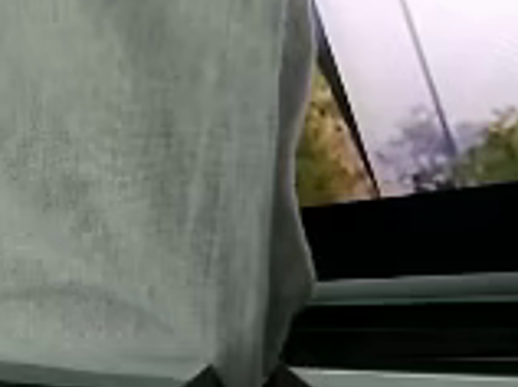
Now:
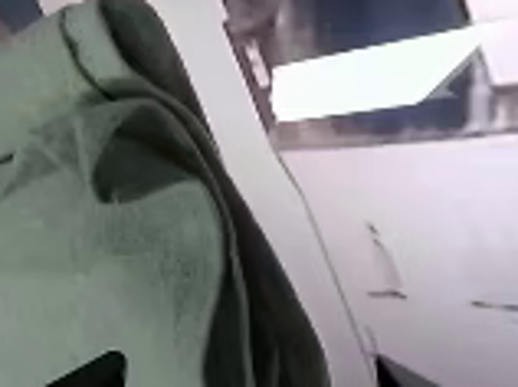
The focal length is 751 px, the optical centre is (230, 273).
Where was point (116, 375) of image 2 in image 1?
on the gripper
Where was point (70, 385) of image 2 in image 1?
on the gripper
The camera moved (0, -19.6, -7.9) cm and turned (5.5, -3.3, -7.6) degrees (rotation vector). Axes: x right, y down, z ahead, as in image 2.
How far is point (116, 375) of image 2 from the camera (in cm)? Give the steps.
In image 1: it moves with the camera, so can't triangulate
Estimated depth ≈ 18.2 cm
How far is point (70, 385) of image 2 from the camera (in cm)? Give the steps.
In image 1: it moves with the camera, so can't triangulate
Estimated depth ≈ 16.7 cm
